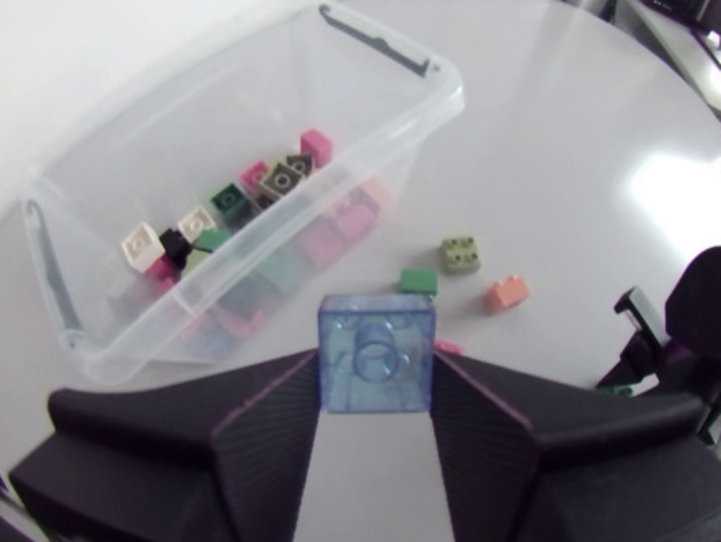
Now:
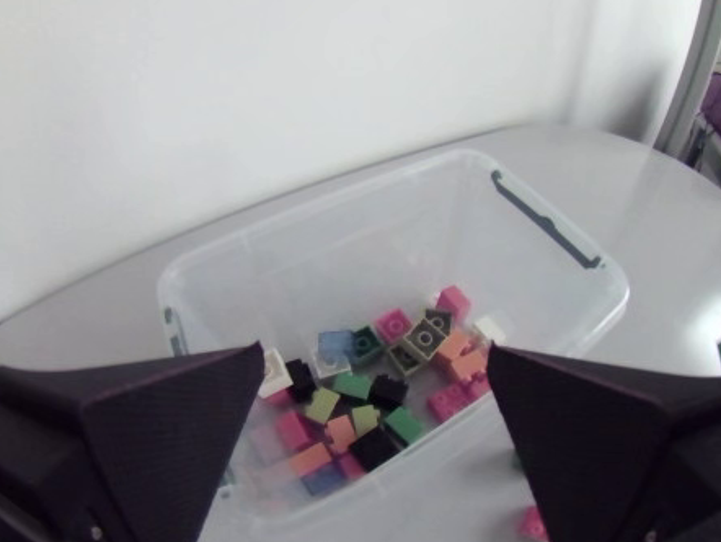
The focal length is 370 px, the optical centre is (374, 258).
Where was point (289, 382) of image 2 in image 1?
[161, 251]
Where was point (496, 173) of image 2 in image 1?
[324, 7]
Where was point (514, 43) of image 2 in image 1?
out of view
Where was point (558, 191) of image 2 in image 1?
[439, 37]
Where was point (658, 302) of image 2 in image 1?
[554, 135]
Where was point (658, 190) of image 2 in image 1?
[557, 35]
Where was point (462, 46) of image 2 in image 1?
out of view
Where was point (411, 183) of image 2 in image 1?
[237, 32]
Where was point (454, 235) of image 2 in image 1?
[302, 78]
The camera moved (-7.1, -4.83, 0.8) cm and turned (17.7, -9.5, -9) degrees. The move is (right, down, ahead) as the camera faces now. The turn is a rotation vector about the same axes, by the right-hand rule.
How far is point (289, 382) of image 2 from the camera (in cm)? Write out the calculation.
Same point in image 1: (161, 251)
Lens distortion: too large to triangulate
Depth ≈ 30.8 cm
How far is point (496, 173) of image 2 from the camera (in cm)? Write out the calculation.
Same point in image 1: (324, 7)
Lens distortion: too large to triangulate
Depth ≈ 29.6 cm
